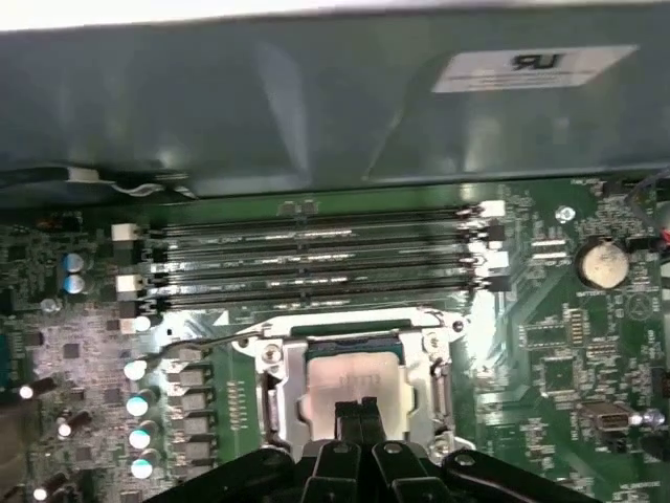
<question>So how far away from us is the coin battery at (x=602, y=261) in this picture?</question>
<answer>around 18.0 cm</answer>
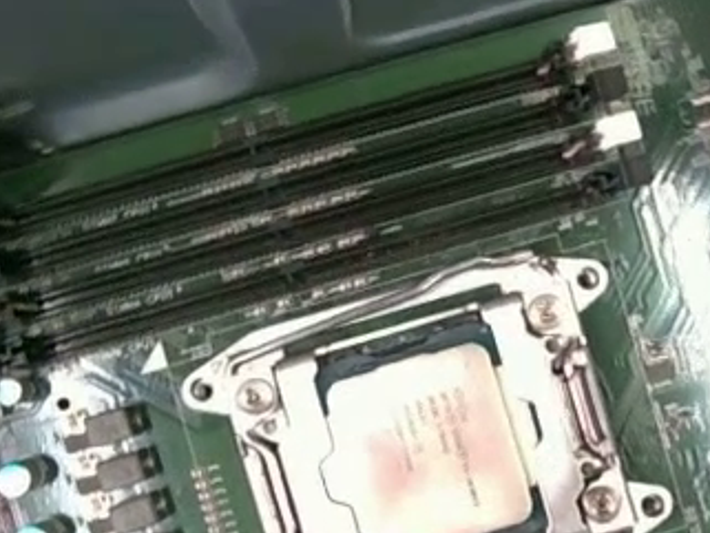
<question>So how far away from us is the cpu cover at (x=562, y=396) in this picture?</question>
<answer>around 19.7 cm</answer>
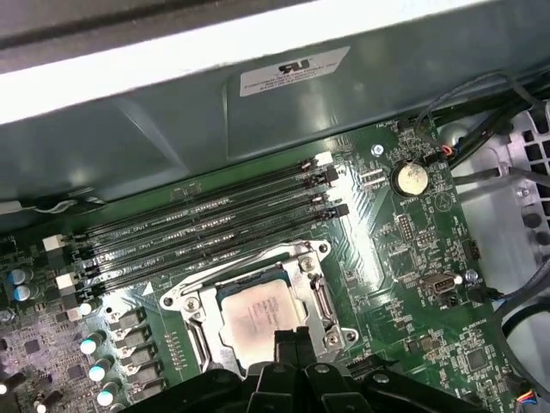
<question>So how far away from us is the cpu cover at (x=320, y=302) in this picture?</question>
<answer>around 19.7 cm</answer>
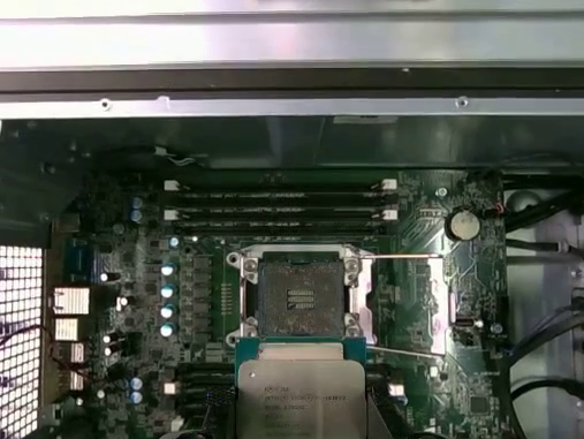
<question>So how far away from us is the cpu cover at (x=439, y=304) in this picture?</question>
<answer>around 31.7 cm</answer>
